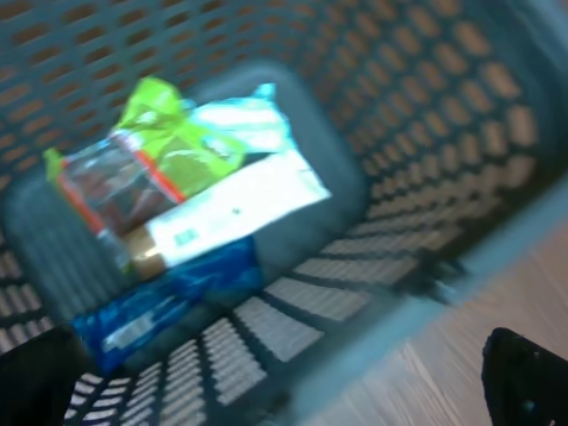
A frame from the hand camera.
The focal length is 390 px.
**Question:** Robot, how far forward along the gripper's pointing direction is the blue packet at (114, 330) from your fingertips?
**Answer:** 200 mm

**Question:** Is the blue packet at (114, 330) to your left, gripper-wise?
**Answer:** yep

